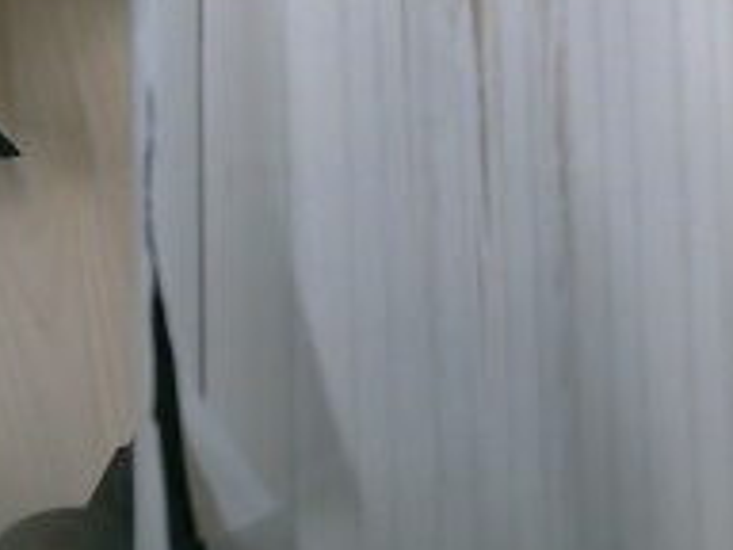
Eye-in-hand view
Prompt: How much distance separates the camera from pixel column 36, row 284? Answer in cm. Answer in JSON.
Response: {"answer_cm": 25.8}

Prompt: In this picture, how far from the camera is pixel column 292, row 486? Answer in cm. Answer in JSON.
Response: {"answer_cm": 6.3}

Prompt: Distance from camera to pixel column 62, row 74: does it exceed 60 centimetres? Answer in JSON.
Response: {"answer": false}

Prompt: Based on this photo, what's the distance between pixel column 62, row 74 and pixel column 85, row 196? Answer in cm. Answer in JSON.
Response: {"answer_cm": 4.2}

